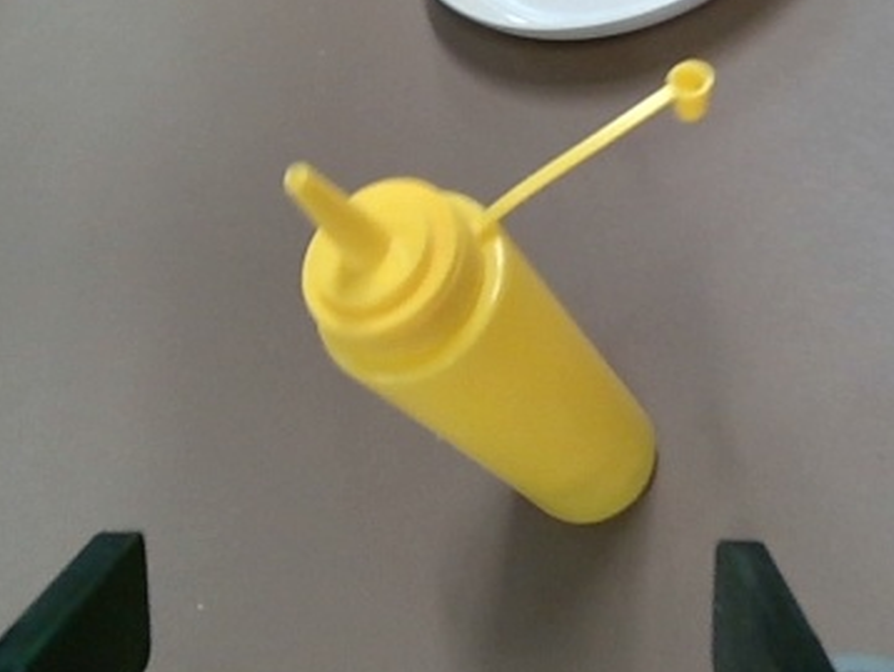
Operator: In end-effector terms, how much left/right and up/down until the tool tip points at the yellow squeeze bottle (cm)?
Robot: 0.3 left / 3.5 up
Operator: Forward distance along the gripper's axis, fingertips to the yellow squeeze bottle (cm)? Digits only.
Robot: 3.7
